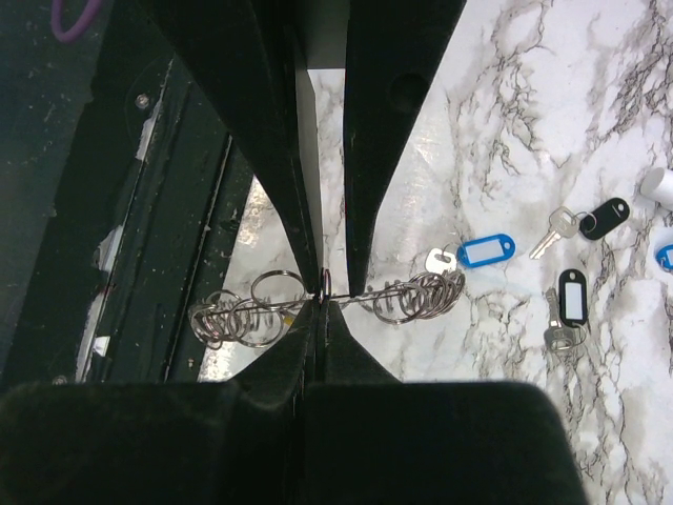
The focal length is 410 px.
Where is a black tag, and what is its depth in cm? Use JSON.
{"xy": [613, 213], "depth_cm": 34.5}
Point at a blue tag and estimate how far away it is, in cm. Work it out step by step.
Pixel: (496, 247)
Edge pixels: (457, 258), (514, 244)
Apparent size = sqrt((514 - 457)^2 + (258 - 244)^2) = 59 px
Actual size: about 5.0 cm
Distance from the camera = focal length * actual size / apparent size = 410 * 5.0 / 59 = 34.7 cm
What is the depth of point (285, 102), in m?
0.09
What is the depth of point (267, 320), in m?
0.34
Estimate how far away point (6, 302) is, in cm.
33.2
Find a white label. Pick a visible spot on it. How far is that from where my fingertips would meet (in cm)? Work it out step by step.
Where the fingertips would meet: at (322, 309), depth: about 14.9 cm
White label: at (573, 288), depth: about 34.0 cm
Forward = object depth - fingertip depth = 34.0 - 14.9 = 19.1 cm
Right of the fingertips: about 20.1 cm
Down from the fingertips: about 0.9 cm
Total distance = sqrt(forward^2 + right^2 + down^2) = sqrt(19.1^2 + 20.1^2 + 0.9^2) = 27.7 cm
